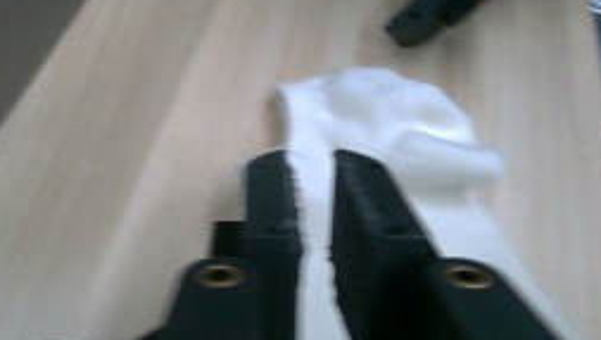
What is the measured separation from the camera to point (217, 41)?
19.1 centimetres

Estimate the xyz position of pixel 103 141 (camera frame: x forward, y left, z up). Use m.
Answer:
(0.162, 0.064, 0.009)

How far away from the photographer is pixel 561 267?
0.574 ft

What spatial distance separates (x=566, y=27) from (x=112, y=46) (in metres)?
0.194

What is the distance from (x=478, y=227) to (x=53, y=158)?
0.456 feet

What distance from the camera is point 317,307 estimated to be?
139mm

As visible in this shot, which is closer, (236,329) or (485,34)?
(236,329)

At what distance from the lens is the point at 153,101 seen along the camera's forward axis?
173 mm

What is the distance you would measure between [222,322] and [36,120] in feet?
0.422

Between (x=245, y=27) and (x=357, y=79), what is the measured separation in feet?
0.160

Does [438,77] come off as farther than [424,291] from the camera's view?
Yes

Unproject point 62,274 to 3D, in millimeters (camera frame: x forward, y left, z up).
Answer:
(140, 67, -29)

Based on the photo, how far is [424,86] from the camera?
0.189 meters

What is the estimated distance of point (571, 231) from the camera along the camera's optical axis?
182 millimetres

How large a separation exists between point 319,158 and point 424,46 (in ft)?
0.249

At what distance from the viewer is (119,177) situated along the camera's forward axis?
6.21 inches

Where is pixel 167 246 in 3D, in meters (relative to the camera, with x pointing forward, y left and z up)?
(0.151, 0.040, -0.022)

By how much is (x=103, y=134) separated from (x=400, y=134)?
9.8cm

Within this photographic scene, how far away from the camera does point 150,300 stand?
142mm

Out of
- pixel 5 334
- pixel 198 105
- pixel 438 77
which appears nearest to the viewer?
pixel 5 334

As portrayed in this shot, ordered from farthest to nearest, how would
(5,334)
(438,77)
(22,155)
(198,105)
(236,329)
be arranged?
(438,77) > (198,105) > (22,155) > (5,334) > (236,329)

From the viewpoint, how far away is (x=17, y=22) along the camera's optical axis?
5.60 inches

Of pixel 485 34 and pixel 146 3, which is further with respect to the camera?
pixel 485 34
